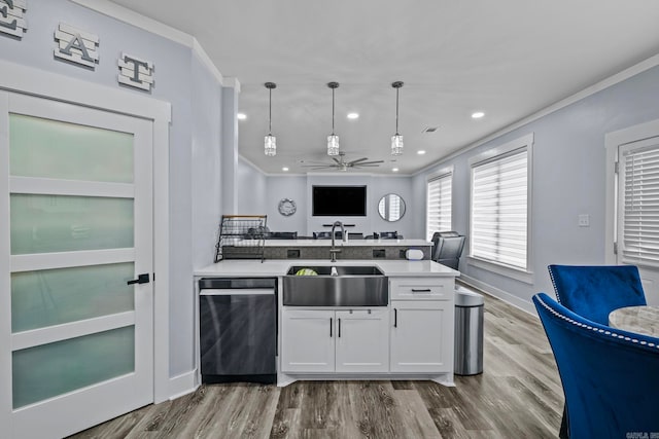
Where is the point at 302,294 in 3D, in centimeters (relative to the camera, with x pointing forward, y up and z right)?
(229, -56, -20)

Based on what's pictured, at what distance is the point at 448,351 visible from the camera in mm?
2301

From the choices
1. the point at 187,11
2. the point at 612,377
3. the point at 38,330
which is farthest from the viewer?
the point at 187,11

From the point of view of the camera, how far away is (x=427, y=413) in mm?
1972

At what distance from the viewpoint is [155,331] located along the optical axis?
208 centimetres

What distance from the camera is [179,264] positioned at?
2211mm

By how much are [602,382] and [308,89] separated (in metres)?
3.15

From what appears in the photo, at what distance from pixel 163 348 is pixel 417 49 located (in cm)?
290

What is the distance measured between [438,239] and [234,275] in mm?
3792

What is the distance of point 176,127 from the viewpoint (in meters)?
2.19

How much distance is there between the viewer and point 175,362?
2189 millimetres

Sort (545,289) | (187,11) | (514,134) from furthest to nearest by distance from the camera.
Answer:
(514,134), (545,289), (187,11)

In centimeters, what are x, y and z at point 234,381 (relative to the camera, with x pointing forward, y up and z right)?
(234, -123, -72)

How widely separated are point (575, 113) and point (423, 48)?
2.13 metres

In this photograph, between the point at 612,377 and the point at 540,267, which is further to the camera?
the point at 540,267

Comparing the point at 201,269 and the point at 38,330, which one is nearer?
the point at 38,330

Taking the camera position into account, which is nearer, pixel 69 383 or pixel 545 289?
pixel 69 383

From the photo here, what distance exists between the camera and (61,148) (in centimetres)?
175

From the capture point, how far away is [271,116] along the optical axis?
13.3ft

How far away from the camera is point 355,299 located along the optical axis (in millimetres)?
2289

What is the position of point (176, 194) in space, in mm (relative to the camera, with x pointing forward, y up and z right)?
(2195, 175, -1085)

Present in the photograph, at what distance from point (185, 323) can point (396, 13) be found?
8.45ft

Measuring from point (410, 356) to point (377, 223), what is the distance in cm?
700
